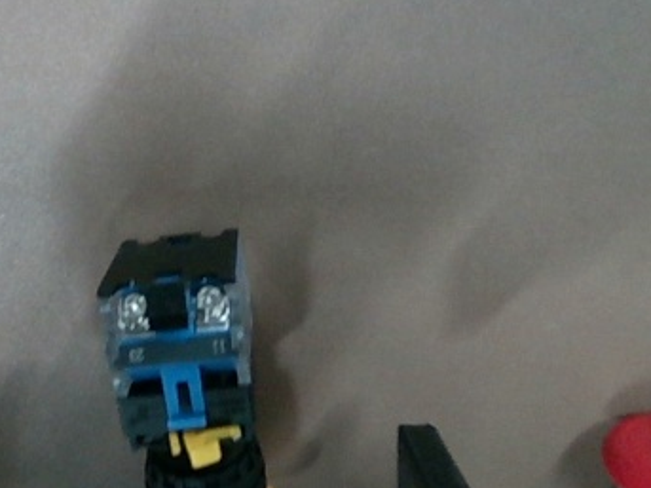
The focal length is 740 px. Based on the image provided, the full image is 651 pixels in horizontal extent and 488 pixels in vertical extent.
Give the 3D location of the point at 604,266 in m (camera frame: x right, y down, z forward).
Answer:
(0.068, 0.005, 0.192)

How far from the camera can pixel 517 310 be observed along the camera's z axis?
0.638 ft

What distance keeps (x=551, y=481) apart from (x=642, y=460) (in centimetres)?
3.0

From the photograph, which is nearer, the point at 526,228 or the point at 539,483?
the point at 526,228

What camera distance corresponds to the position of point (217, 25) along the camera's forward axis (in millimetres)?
164

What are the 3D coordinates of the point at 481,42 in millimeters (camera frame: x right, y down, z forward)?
(35, -46, 171)

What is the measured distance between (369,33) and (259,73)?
1.06 inches

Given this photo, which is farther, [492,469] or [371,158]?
[492,469]

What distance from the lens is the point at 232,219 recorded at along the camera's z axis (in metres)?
0.180

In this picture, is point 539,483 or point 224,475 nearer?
point 224,475

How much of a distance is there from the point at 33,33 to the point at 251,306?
0.085 meters

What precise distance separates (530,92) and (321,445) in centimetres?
10.6

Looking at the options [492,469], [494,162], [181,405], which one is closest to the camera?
[181,405]

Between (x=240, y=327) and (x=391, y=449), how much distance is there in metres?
0.070

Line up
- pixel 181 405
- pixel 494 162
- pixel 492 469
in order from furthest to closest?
pixel 492 469 > pixel 494 162 > pixel 181 405

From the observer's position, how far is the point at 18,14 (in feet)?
0.521

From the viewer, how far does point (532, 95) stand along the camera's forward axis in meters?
0.176

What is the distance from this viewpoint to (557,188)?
0.184 meters

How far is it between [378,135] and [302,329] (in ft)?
0.175

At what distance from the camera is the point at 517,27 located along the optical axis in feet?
0.558

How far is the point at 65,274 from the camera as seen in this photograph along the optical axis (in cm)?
18.1

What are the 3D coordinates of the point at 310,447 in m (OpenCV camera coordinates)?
(-0.005, 0.054, 0.204)

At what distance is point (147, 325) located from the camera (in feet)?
0.510
